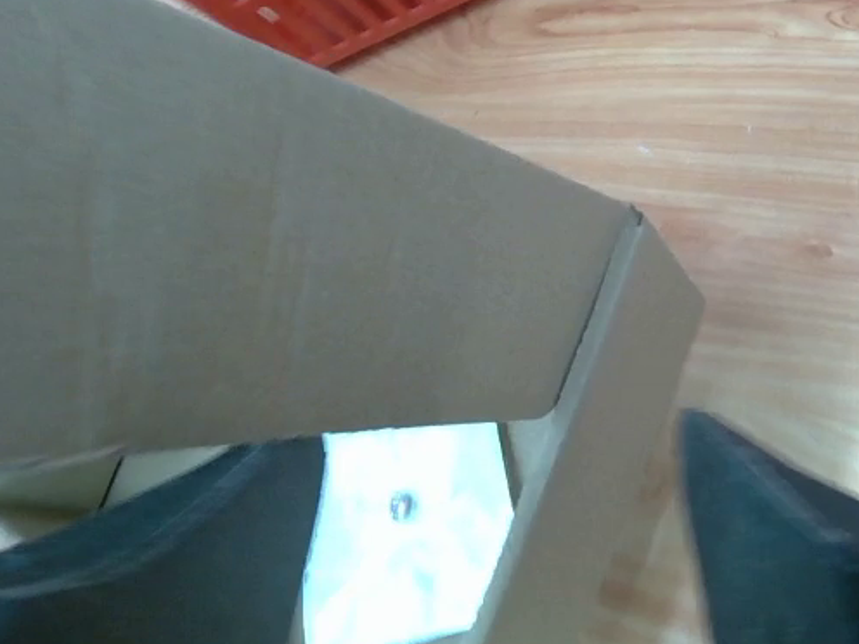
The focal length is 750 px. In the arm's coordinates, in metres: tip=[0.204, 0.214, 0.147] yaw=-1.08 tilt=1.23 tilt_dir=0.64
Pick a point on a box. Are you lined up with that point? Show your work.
Box: at (139, 244)
Where the gripper would land if lowered vertically: (472, 433)
Error right in the picture ≈ -0.004 m
Error up in the picture ≈ 0.007 m
Picture right, in the arm's axes = (cos(yaw), sin(yaw)) = (cos(-1.08), sin(-1.08)) = (0.471, -0.882)
Picture up, in the arm's axes = (-sin(yaw), cos(yaw)) = (0.882, 0.471)
Move = error right * picture right + error up * picture up = -0.004 * (0.471, -0.882) + 0.007 * (0.882, 0.471) = (0.004, 0.007) m
Goal = tip + move = (0.204, 0.214) + (0.004, 0.007) = (0.208, 0.221) m
Length of the move = sqrt(0.004^2 + 0.007^2) = 0.008 m
Lined up (within 0.02 m)? 0.008 < 0.02, so yes
